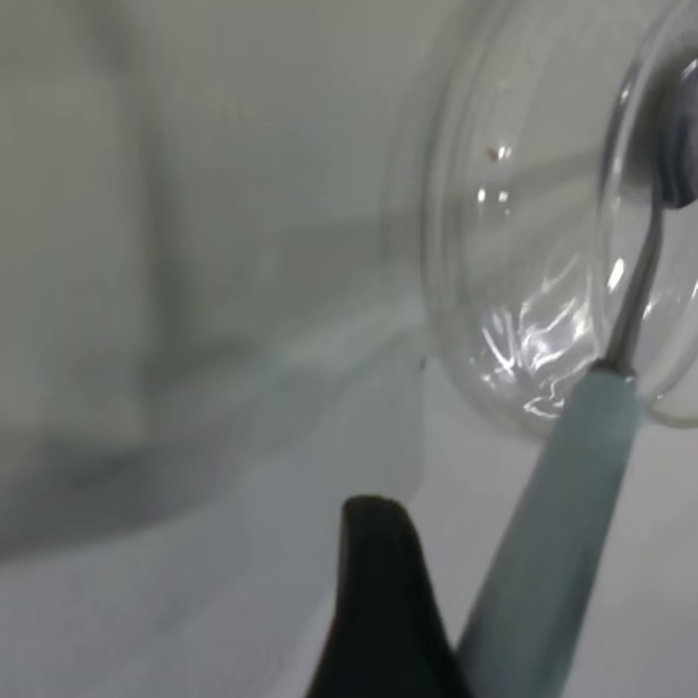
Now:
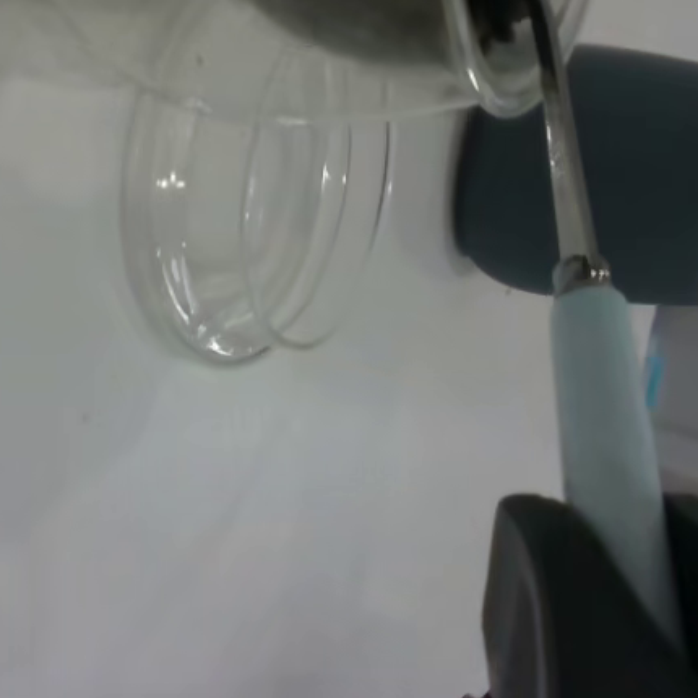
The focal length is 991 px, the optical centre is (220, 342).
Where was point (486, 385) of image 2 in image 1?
out of view
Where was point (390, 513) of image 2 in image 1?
out of view
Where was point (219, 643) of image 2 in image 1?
[626, 636]
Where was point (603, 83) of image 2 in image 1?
out of view
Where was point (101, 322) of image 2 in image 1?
[427, 236]
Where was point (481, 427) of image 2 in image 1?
out of view
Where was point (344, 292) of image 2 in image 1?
out of view
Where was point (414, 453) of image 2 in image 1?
out of view
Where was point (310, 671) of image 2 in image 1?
out of view
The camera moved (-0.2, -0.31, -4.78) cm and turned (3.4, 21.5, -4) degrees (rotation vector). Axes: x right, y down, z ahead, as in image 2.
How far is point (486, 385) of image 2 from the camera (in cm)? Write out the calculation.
Same point in image 1: out of view, so can't triangulate
Estimated depth ≈ 47.4 cm
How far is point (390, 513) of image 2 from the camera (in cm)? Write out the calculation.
Same point in image 1: out of view, so can't triangulate
Estimated depth ≈ 39.5 cm
